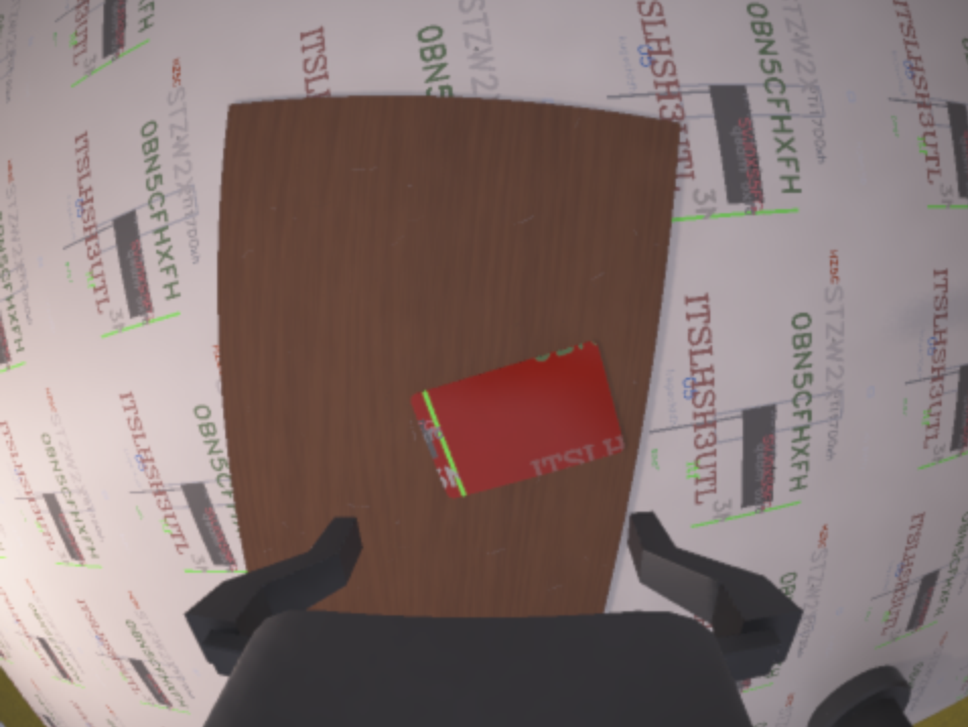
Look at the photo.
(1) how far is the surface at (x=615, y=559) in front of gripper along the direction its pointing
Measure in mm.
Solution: 83 millimeters
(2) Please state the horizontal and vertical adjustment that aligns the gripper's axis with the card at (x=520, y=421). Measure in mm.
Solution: 9 millimeters right, then 2 millimeters up
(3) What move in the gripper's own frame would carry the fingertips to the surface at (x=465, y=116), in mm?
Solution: 14 millimeters left, then 134 millimeters up, then 90 millimeters forward
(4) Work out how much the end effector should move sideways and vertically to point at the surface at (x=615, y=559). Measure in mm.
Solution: 58 millimeters right, then 74 millimeters down
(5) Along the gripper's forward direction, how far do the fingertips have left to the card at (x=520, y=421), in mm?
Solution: 85 millimeters
